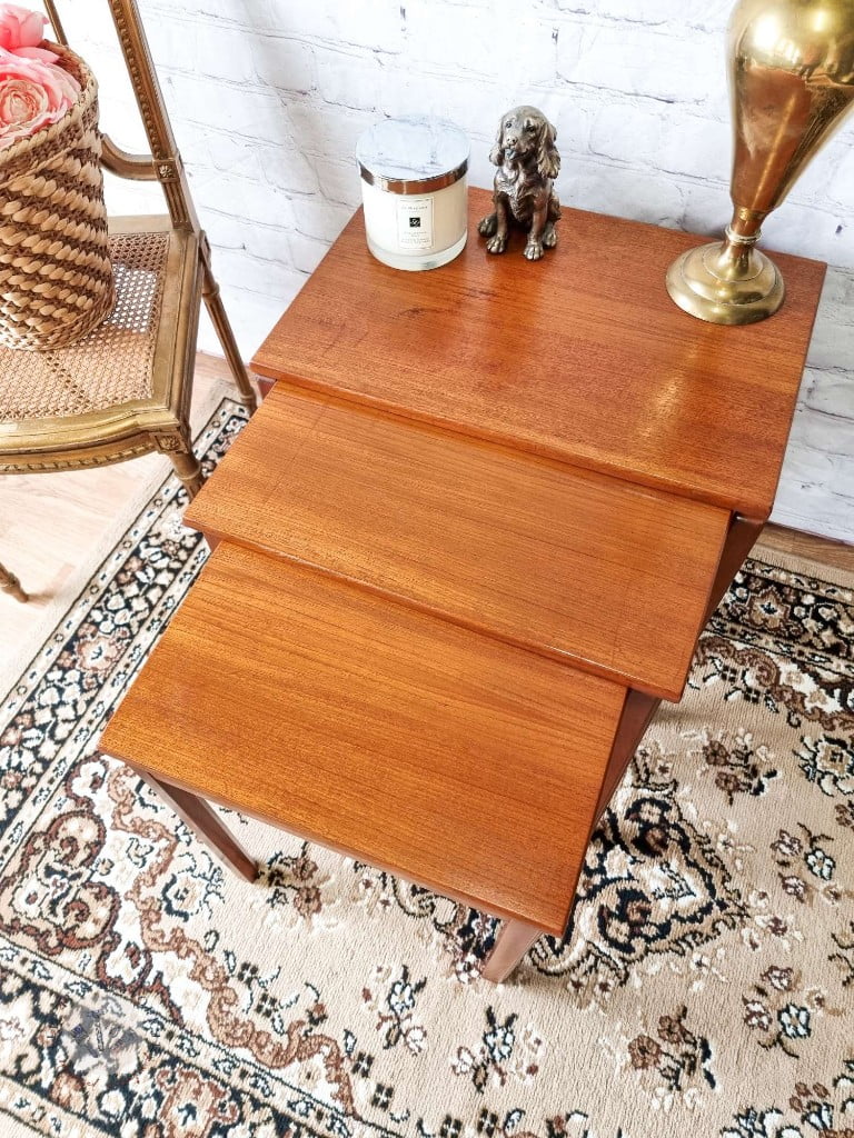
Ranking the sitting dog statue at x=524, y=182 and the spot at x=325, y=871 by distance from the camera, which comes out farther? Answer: spot at x=325, y=871
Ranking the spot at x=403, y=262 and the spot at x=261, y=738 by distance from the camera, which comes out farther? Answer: spot at x=403, y=262
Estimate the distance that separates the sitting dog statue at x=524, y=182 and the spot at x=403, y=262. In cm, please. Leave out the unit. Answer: 13.5
